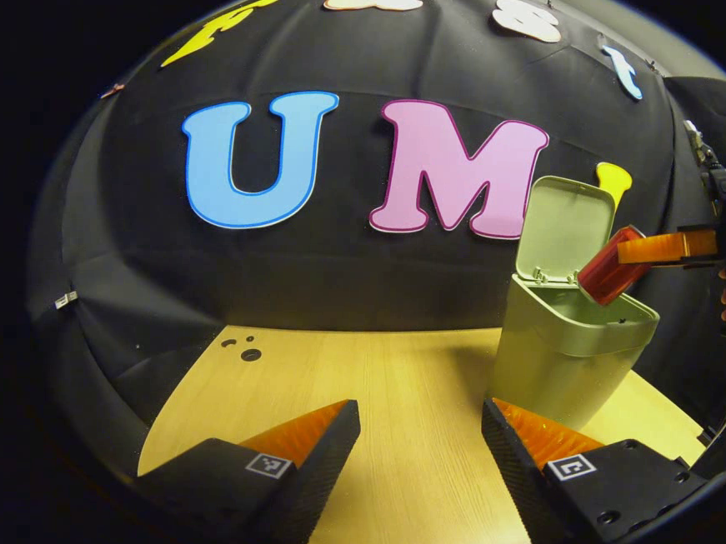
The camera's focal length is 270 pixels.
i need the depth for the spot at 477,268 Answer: 55.3 cm
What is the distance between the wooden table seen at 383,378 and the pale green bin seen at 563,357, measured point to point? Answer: 37.6 cm
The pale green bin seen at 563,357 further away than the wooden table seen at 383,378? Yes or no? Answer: No
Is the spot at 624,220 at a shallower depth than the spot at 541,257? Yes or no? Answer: No
